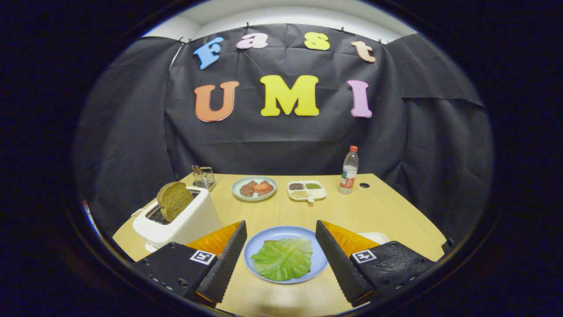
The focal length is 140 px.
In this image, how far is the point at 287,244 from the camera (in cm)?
28.8

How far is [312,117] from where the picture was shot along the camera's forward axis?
0.819 meters

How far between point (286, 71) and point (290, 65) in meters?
0.063

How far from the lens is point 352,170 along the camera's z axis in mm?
544

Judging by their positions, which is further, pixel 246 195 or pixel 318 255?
pixel 246 195

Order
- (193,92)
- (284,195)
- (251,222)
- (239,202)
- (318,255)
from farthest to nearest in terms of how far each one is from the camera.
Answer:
(193,92), (284,195), (239,202), (251,222), (318,255)

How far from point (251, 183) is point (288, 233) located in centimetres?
38.9

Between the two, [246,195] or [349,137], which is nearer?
[246,195]

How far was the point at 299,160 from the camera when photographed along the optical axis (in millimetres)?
892

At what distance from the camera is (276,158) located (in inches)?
34.67

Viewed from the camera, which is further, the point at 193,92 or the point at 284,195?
the point at 193,92

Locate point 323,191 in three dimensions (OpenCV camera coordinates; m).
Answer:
(0.170, 0.147, 0.601)

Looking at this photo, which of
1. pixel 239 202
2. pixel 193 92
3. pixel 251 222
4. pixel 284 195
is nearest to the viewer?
pixel 251 222

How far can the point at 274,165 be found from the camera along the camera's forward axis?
892 mm

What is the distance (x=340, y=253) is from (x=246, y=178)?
26.47 inches

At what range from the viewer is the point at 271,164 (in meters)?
0.890

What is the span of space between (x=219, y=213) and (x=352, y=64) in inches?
49.56

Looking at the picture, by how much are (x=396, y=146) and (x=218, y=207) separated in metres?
1.208

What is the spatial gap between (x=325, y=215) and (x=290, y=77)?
0.877 metres

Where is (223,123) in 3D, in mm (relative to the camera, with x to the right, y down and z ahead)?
(-386, -274, 796)

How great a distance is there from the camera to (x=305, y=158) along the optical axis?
889 millimetres

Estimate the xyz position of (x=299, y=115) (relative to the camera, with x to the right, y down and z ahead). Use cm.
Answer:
(8.4, -32.8, 81.5)

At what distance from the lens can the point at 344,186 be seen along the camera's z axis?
1.900ft
